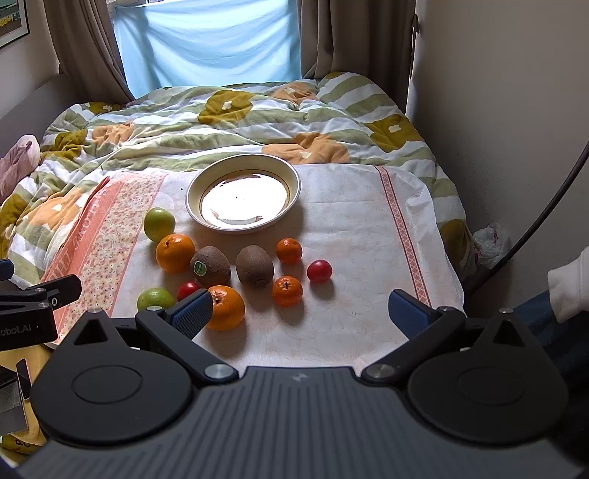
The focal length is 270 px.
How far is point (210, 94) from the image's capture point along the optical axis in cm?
114.7

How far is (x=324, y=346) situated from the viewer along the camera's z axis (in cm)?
31.1

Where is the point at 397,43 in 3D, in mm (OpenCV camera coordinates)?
(537, -984, 1164)

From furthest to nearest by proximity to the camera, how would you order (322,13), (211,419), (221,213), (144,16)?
(144,16) > (322,13) > (221,213) > (211,419)

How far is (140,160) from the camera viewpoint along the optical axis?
92.5 centimetres

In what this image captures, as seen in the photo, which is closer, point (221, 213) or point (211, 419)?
point (211, 419)

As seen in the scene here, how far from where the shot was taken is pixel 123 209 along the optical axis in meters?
0.48

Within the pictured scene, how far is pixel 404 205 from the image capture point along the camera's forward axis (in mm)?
468

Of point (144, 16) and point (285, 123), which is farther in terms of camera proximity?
point (144, 16)

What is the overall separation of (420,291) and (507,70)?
805 millimetres

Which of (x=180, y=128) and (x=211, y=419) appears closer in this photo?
(x=211, y=419)

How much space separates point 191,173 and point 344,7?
1.10m

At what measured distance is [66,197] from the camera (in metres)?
0.79

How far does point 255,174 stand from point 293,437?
1.672 feet

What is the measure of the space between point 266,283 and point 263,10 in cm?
155.6

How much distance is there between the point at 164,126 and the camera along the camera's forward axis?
3.388ft

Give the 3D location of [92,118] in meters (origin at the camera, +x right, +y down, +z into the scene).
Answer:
(-1.123, -0.592, 1.108)

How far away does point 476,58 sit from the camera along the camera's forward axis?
715 mm

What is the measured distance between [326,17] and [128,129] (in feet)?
3.47

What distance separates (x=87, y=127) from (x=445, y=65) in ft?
5.82

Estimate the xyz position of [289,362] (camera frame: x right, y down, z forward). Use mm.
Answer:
(-10, 161, 298)

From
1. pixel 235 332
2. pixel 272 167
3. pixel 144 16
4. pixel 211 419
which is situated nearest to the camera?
pixel 211 419

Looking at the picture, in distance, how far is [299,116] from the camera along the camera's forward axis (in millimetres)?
983
